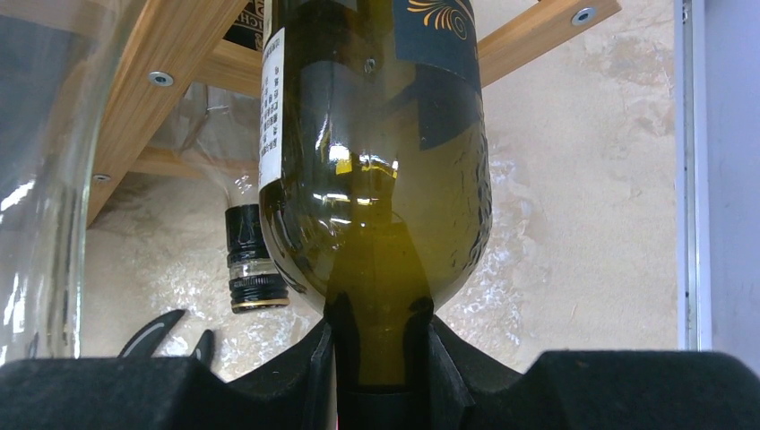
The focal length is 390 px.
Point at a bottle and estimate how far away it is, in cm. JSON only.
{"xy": [375, 185], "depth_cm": 9.4}
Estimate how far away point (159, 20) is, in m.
0.12
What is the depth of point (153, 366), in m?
0.03
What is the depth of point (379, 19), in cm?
9.9
